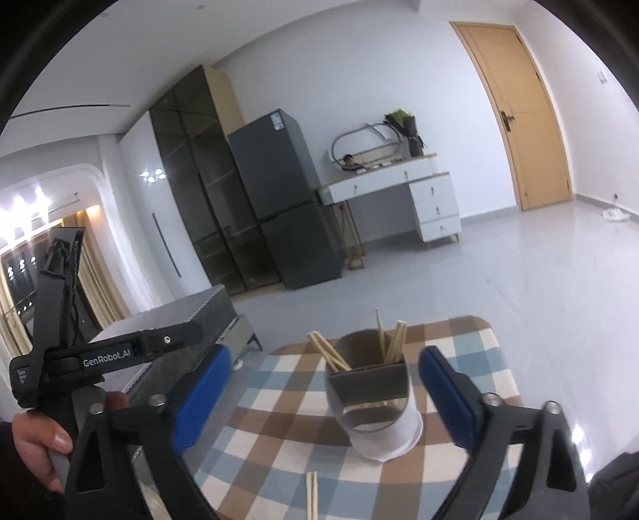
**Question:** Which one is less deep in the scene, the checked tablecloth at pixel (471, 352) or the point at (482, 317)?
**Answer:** checked tablecloth at pixel (471, 352)

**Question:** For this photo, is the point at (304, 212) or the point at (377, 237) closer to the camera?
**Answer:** point at (304, 212)

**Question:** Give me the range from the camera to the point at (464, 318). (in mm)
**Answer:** 514

